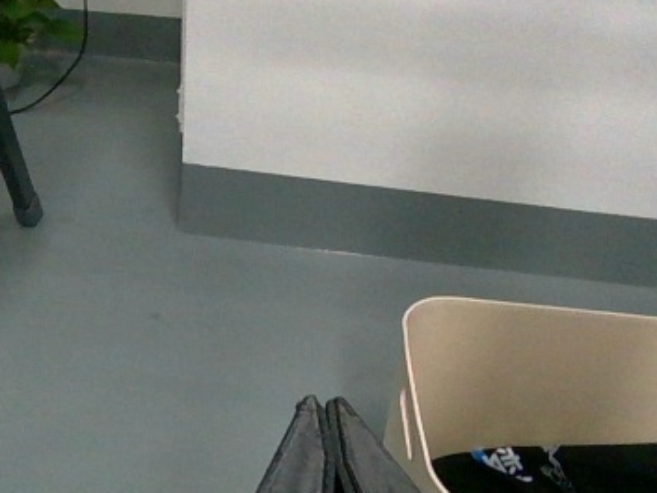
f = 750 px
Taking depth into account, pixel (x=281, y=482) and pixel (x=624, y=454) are 76.5 cm apart.
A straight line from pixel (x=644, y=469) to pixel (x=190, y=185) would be 71.4 cm long.
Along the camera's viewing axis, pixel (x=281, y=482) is 7.8 cm out.
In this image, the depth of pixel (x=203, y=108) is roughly 105.7 cm.
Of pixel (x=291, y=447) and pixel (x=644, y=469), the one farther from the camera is pixel (x=644, y=469).
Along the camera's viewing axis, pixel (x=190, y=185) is 112.8 cm out.
